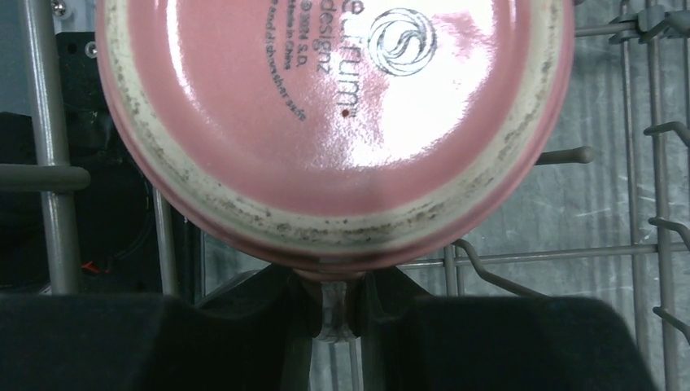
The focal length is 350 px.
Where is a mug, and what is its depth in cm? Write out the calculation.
Pixel: (334, 106)
Edges: (124, 141), (545, 141)
Span in the image = 545 - 124 = 421 px
Actual span ≈ 8.3 cm
Distance from the camera = focal length · actual span / span in the image = 350 · 8.3 / 421 = 6.9 cm
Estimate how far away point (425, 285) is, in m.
0.213
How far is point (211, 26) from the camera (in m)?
0.066
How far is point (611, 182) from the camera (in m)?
0.206
